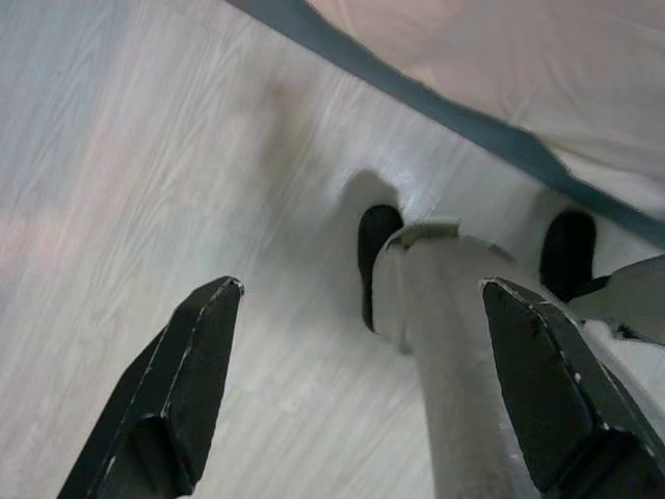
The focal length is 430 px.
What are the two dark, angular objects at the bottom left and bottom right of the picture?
They are the black jaws of the gripper.
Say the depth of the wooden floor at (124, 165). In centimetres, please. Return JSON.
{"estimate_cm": 58.3}
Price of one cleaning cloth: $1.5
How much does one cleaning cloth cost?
$1.5
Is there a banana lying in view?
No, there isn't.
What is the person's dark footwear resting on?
The dark footwear is on the pale, wood-grained floor.
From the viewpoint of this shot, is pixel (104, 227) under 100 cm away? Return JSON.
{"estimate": true}
